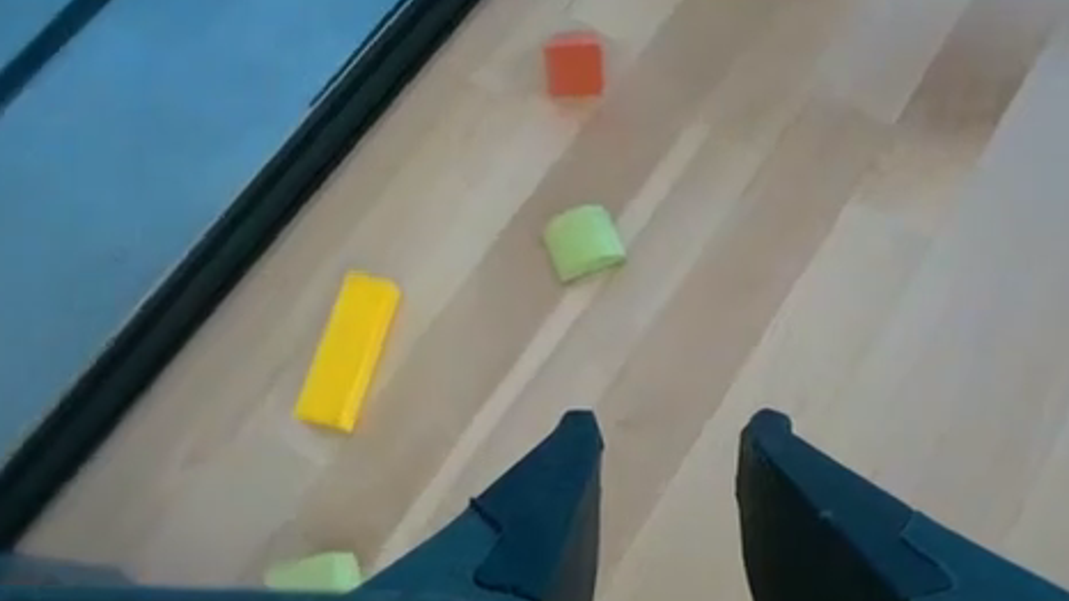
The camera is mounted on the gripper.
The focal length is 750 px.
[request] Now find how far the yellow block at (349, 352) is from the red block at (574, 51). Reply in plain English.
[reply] Just about 194 millimetres.
